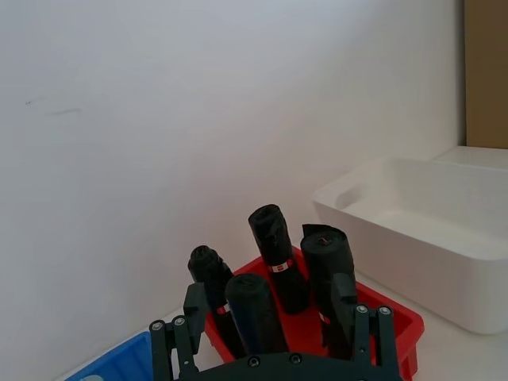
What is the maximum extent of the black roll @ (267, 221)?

It measures roughly 15.9 cm.

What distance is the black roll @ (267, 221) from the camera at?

About 38.8 cm from the camera.

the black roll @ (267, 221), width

Probably around 3.8 cm.

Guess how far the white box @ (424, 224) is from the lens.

The depth is 54.7 cm.

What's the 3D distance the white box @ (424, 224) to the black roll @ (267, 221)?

About 32.5 cm apart.

